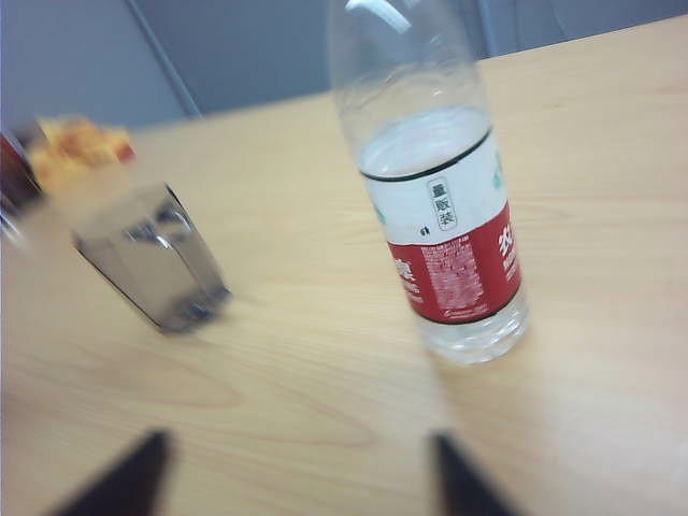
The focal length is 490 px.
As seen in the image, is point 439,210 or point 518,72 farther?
point 518,72

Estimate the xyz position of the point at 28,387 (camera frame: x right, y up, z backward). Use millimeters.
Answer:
(-267, -109, -407)

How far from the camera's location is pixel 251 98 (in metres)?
2.42

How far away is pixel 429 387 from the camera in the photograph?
274 millimetres

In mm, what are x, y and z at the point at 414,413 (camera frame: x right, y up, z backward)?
(35, -85, -264)

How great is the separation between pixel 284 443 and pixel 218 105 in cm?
253.6

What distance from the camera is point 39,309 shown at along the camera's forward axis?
522 millimetres

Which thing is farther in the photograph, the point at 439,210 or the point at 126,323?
the point at 126,323

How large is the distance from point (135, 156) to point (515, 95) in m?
0.69

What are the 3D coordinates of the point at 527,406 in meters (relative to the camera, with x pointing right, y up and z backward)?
(0.088, -0.075, -0.245)

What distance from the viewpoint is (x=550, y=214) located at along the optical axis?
359 mm

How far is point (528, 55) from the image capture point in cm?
62.4

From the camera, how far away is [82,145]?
101.7 cm

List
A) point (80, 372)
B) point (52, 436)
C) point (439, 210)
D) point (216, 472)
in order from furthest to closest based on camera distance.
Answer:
point (80, 372)
point (52, 436)
point (216, 472)
point (439, 210)

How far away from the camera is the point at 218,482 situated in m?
0.27

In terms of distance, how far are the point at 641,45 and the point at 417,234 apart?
1.560 ft

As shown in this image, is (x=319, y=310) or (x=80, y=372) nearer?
(x=319, y=310)

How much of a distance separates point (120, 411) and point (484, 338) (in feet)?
0.84

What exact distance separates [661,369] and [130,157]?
914 mm

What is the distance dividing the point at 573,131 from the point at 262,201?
0.32m

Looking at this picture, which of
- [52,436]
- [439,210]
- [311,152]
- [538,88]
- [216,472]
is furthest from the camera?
[311,152]

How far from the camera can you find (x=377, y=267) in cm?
37.9

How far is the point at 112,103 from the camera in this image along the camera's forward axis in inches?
92.36
